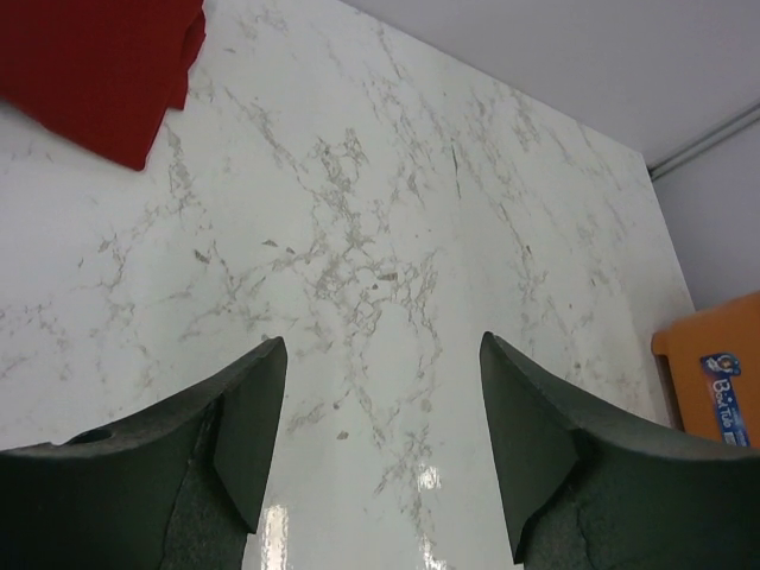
### Lateral offset, tool tip to the red cloth at pixel <96, 68>? Reply in plain English.
About 9.4 in left.

### Measured only along the gripper's pointing direction, how far away from the fingertips is the red cloth at pixel <96, 68>? Reply in plain English.
Roughly 12.0 in.

